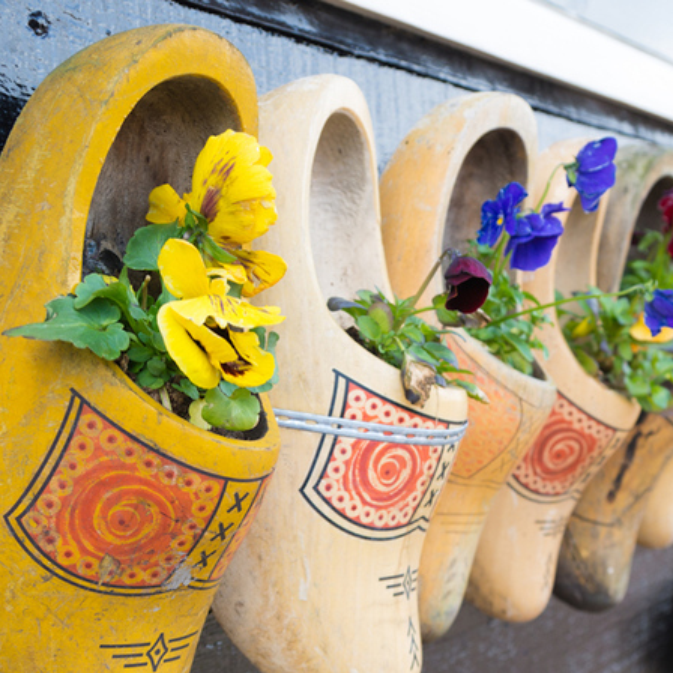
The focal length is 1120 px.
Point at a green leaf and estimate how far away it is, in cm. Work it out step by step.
Position in the image: (80, 328)
Opposite edges: (9, 329), (129, 335)
Span in pixels = sqrt((129 - 9)^2 + (335 - 329)^2) = 120 px
Real span: about 4.0 cm
Depth = focal length * real span / span in pixels = 1120 * 4.0 / 120 = 37.3 cm
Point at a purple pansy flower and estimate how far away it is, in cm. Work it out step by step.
Position in the image: (594, 172)
Opposite edges: (583, 209), (604, 138)
Span in pixels = sqrt((604 - 583)^2 + (209 - 138)^2) = 74 px
Real span: about 3.9 cm
Depth = focal length * real span / span in pixels = 1120 * 3.9 / 74 = 59.0 cm
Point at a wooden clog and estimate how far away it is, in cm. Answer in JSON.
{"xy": [337, 481], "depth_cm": 47.8}
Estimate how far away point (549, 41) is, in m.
0.779
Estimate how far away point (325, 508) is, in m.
0.479
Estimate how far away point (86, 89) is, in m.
0.393
